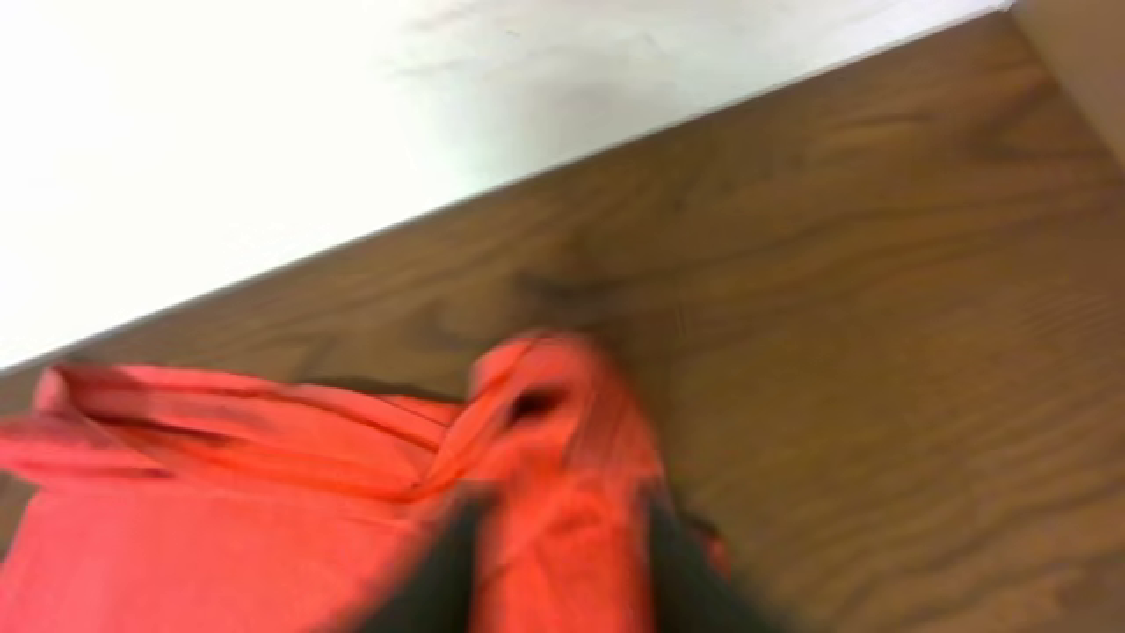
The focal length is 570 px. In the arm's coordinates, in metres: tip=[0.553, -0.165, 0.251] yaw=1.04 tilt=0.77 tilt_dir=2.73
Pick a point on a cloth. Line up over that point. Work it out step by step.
Cloth: pixel (239, 507)
Spot straight below the gripper: (612, 517)
Gap right in the picture ≈ -0.236 m
Gap up in the picture ≈ 0.004 m
Picture right, in the arm's axes = (cos(yaw), sin(yaw)) = (cos(1.04), sin(1.04)) = (0.506, 0.862)
Picture up, in the arm's axes = (-sin(yaw), cos(yaw)) = (-0.862, 0.506)
Move = gap right * picture right + gap up * picture up = -0.236 * (0.506, 0.862) + 0.004 * (-0.862, 0.506) = (-0.123, -0.201) m
Goal = tip + move = (0.553, -0.165) + (-0.123, -0.201) = (0.430, -0.366) m
Length of the move = sqrt((-0.123)^2 + (-0.201)^2) = 0.236 m
Lined up before the move (within 0.02 m)? 0.236 >= 0.02, so no
